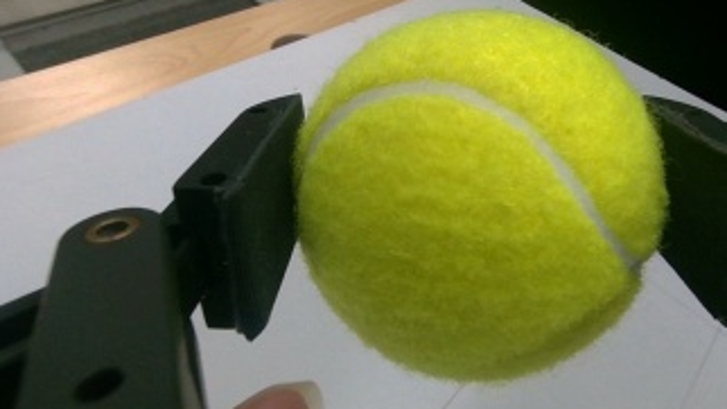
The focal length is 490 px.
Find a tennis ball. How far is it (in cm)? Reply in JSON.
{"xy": [482, 195], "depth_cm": 7.5}
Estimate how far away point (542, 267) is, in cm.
7.7
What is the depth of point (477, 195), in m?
0.075
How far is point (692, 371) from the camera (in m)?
0.278
